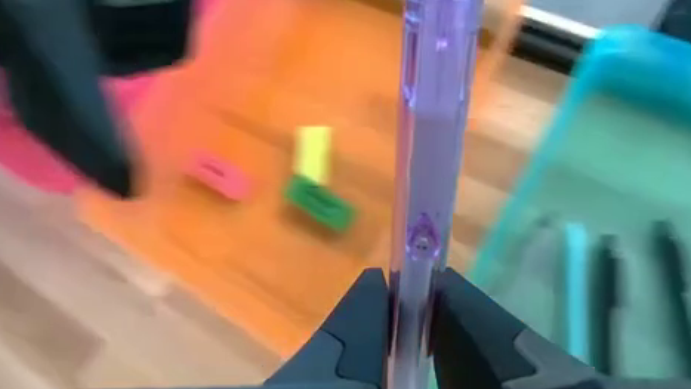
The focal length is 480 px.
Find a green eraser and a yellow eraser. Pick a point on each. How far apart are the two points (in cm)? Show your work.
Green eraser: at (309, 197), depth ≈ 32.4 cm
Yellow eraser: at (314, 139), depth ≈ 34.5 cm
Gap across the image ≈ 4.2 cm
Depth gap = 34.5 - 32.4 = 2.1 cm
Distance = sqrt(gap across the image^2 + depth gap^2) = sqrt(4.2^2 + 2.1^2) = 4.7 cm
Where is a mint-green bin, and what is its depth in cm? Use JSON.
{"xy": [688, 139], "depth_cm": 30.5}
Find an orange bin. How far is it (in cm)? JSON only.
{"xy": [290, 68], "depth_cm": 37.6}
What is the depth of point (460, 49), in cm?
7.4
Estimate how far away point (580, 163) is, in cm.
31.3
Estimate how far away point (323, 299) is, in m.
0.316
